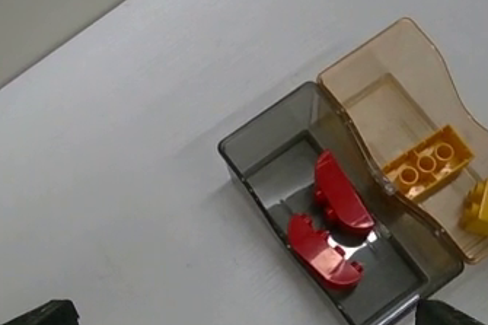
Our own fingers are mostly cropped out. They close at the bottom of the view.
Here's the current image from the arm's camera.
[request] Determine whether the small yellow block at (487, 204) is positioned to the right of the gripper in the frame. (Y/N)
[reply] Y
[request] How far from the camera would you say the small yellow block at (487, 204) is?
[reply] 387 millimetres
